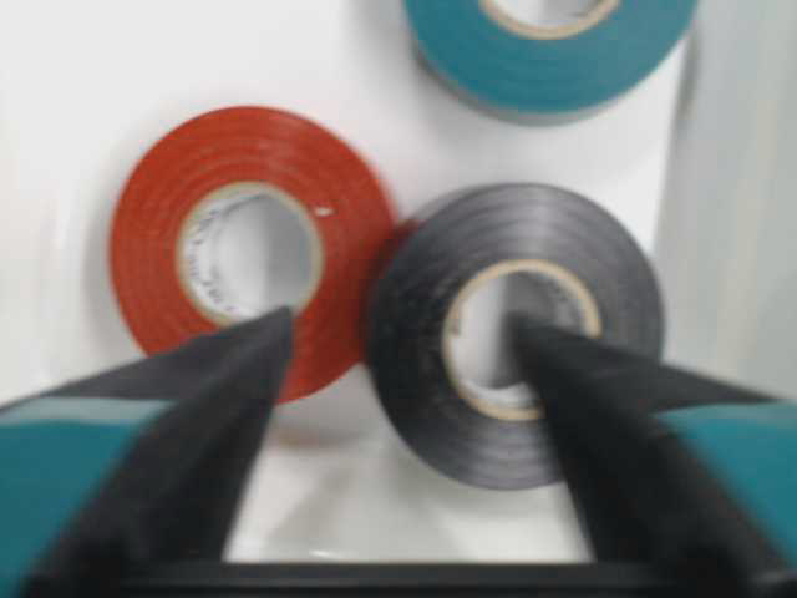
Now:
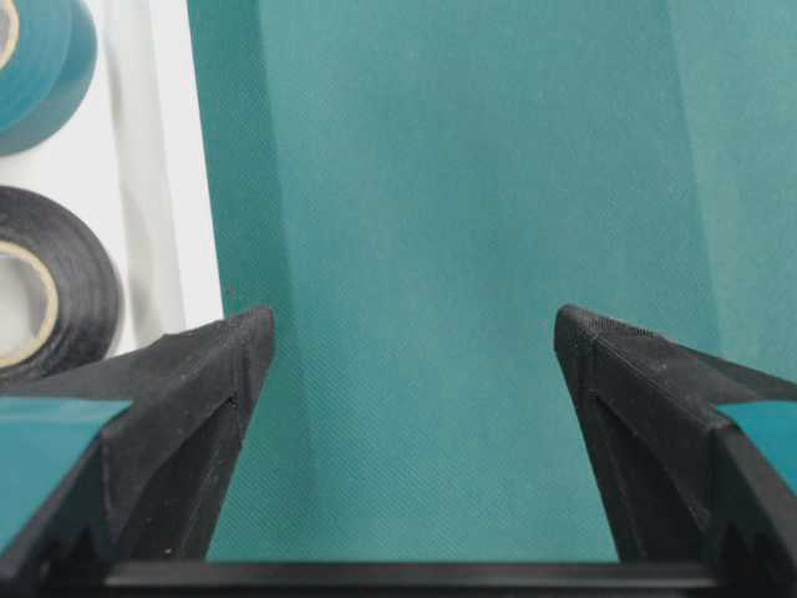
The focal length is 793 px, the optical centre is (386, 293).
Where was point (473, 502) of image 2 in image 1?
out of view
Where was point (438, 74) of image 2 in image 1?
out of view
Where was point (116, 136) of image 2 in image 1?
[674, 142]
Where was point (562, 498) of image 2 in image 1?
out of view
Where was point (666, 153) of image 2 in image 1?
out of view
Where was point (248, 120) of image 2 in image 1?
out of view
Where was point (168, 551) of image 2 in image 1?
on the gripper
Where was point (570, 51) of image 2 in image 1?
out of view
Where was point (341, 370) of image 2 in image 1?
out of view
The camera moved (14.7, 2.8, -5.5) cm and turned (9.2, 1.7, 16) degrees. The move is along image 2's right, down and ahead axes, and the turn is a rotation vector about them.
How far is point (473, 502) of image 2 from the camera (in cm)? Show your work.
Same point in image 1: out of view, so can't triangulate
Depth ≈ 24.1 cm
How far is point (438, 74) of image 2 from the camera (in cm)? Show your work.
Same point in image 1: out of view, so can't triangulate
Depth ≈ 25.5 cm
